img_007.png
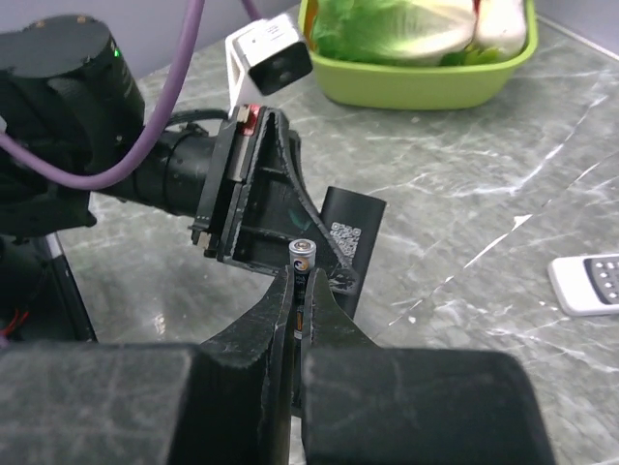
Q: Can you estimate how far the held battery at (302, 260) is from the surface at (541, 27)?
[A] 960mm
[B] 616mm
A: [B]
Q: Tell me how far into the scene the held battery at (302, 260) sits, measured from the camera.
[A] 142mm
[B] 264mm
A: [A]
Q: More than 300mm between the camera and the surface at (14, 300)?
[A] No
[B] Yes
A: [B]
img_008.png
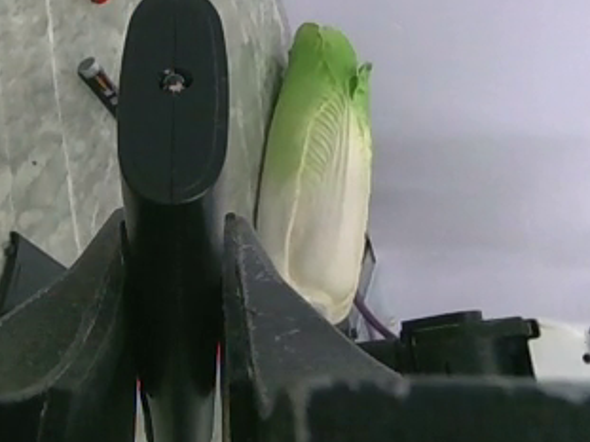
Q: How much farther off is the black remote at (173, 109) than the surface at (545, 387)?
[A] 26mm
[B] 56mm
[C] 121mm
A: [B]
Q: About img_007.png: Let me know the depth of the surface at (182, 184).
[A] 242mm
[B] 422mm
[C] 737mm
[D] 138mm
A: [A]
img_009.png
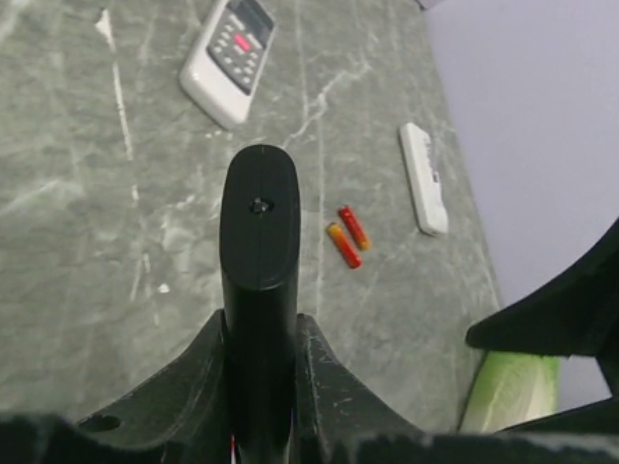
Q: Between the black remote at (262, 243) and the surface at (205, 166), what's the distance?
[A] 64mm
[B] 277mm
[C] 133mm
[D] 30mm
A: [B]
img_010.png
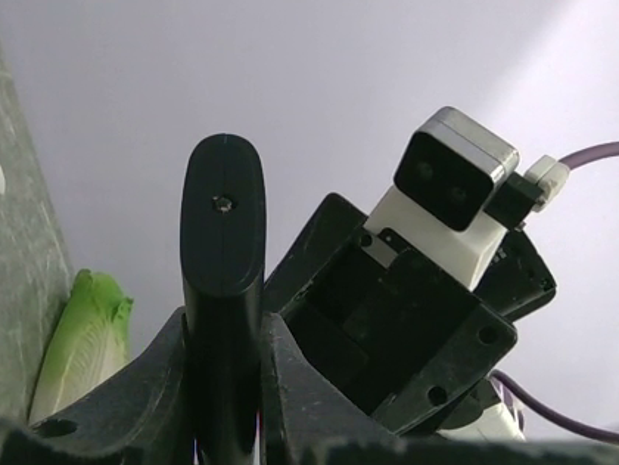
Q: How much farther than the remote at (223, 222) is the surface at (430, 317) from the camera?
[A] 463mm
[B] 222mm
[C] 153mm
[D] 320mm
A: [C]
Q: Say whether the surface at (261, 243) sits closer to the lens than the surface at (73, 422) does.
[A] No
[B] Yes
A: [A]
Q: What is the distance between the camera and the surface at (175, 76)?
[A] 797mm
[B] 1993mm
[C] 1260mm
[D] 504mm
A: [A]
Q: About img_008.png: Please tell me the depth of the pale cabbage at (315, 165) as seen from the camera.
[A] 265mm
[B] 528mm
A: [B]
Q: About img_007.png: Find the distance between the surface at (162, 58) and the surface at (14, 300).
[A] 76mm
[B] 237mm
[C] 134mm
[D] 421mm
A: [D]
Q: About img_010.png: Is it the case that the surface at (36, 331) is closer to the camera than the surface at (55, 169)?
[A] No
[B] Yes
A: [B]
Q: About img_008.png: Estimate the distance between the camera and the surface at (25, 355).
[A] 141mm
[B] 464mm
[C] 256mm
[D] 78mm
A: [D]
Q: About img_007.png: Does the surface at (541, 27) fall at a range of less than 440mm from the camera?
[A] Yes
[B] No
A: [B]
